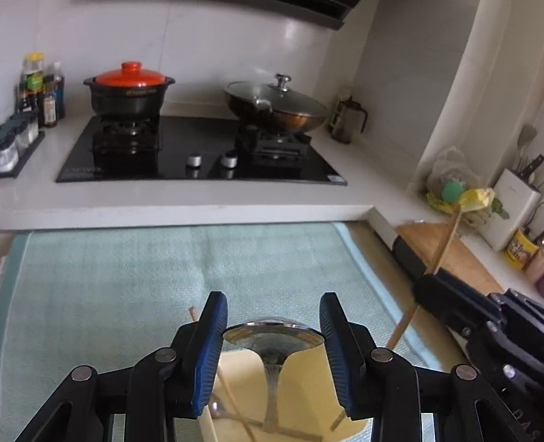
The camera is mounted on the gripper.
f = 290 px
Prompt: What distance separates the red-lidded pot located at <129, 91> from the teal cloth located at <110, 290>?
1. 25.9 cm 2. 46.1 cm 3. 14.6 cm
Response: 2

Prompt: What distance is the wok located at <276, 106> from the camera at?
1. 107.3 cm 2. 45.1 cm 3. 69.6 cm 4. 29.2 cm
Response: 3

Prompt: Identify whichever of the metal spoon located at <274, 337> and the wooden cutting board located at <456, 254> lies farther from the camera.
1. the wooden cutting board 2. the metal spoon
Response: 1

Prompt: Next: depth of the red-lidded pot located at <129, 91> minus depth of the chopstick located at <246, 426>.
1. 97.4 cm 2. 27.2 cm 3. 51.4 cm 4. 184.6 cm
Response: 2

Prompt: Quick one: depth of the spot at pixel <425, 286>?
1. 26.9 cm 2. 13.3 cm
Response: 2

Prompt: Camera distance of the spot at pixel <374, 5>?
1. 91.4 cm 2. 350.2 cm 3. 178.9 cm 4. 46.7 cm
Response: 1

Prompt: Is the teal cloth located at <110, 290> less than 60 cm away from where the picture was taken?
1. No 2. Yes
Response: 2

